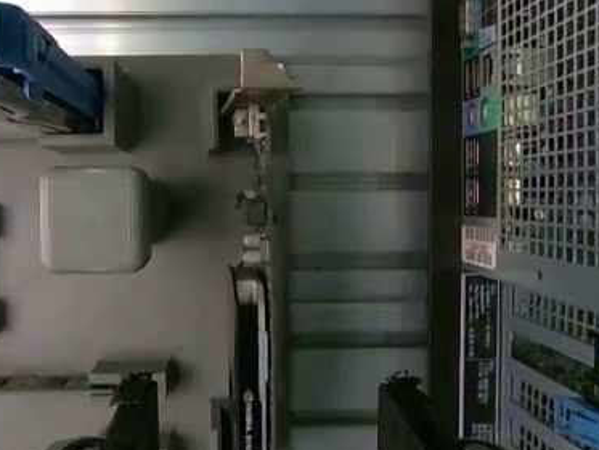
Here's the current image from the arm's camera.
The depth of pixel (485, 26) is 279 mm.
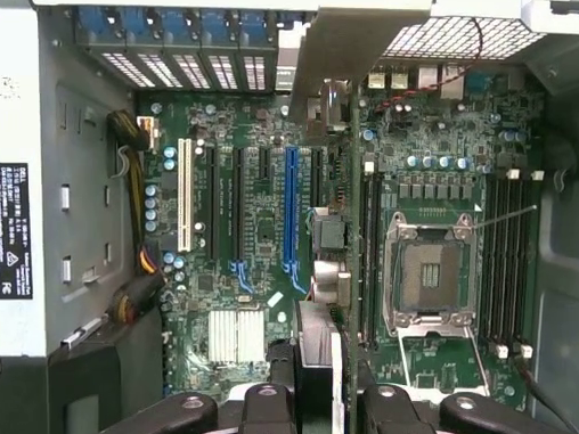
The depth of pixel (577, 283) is 326 mm.
